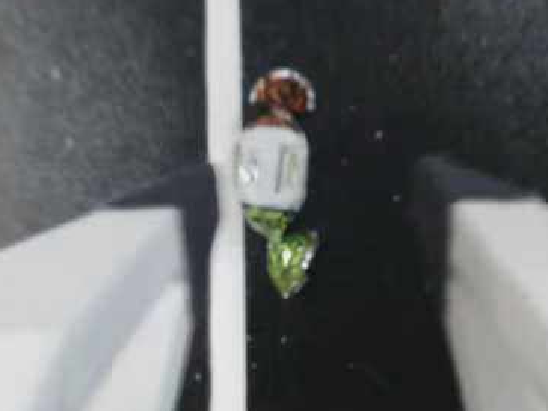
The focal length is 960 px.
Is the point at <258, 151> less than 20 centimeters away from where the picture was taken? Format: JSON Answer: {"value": false}
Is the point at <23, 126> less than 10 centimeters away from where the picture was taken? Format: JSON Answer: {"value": false}
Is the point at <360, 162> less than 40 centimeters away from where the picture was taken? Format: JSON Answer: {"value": true}
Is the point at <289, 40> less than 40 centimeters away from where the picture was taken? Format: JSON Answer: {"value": true}
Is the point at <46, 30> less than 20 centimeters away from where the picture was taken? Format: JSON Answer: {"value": false}
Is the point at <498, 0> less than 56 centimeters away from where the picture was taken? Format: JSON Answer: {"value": true}
